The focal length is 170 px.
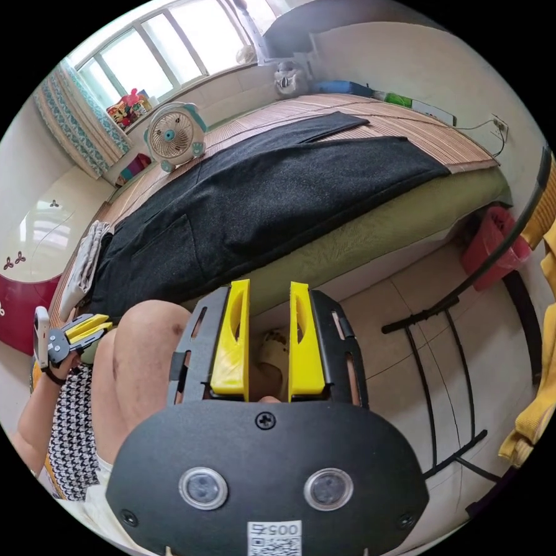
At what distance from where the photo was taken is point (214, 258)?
29.3 cm

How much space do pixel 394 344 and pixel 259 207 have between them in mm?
682

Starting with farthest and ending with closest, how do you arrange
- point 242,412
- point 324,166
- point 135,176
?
point 135,176, point 324,166, point 242,412

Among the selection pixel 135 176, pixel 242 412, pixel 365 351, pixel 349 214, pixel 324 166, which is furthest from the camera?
pixel 135 176

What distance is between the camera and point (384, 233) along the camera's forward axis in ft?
0.921

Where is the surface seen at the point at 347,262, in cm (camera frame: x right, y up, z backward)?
(12.8, 3.0, -30.6)

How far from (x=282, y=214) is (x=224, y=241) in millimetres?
110

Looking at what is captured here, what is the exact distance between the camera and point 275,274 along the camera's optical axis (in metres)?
0.302

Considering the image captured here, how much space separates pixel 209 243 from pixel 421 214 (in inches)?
16.49

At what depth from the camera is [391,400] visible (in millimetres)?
470

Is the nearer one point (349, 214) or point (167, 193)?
point (349, 214)

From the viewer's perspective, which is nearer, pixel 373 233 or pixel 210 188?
pixel 373 233

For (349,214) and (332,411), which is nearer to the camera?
(332,411)

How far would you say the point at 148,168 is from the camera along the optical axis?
46.13 inches

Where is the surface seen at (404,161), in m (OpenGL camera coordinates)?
(0.271, 0.253, -0.269)

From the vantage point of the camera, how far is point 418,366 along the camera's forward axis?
0.492 m

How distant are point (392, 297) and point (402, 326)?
0.135 meters

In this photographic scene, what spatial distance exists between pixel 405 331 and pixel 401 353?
93 millimetres

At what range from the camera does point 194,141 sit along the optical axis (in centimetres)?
58.7

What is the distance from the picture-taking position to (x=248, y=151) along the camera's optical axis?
1.546 ft

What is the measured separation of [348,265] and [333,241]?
0.193 ft

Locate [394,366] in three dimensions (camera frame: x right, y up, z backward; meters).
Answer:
(0.452, -0.331, -0.529)

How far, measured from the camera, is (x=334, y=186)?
273mm
